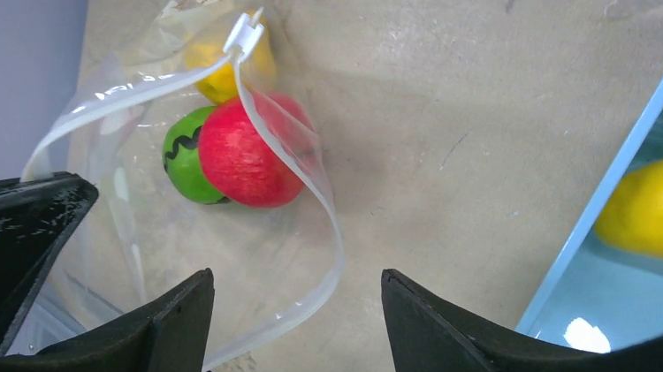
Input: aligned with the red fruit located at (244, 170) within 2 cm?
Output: No
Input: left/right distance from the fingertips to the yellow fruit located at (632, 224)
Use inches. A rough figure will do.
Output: The side offset from the fingertips to the yellow fruit located at (632, 224) works out to 7 in to the right.
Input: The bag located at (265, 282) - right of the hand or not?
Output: No
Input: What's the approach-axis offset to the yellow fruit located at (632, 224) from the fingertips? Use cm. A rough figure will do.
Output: The approach-axis offset between the TCP and the yellow fruit located at (632, 224) is 4 cm.
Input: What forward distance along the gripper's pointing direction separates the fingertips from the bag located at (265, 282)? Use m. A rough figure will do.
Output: The gripper's remaining advance to be level with the bag located at (265, 282) is 0.12 m.
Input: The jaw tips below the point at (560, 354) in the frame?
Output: No.
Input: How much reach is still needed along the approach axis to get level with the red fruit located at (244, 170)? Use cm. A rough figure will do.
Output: In the gripper's forward direction, the gap from the tips to the red fruit located at (244, 170) measures 9 cm.
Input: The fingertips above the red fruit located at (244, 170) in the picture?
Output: No.
